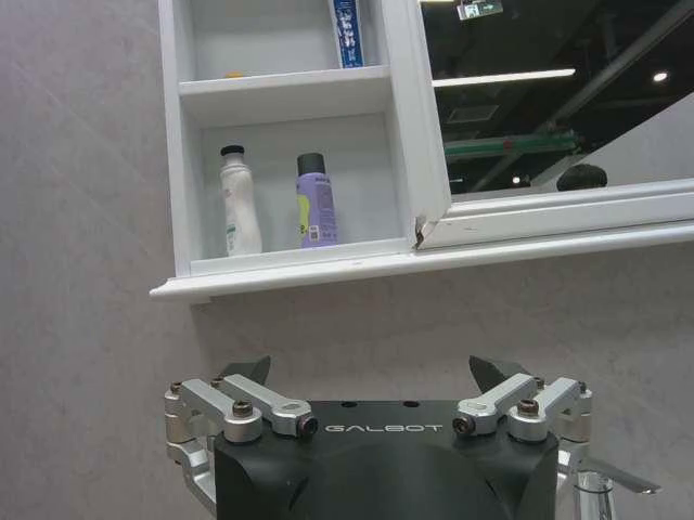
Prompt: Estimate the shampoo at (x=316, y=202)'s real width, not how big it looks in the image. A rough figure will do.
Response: Roughly 4 centimeters

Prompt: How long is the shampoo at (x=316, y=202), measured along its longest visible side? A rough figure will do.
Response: Roughly 12 centimeters

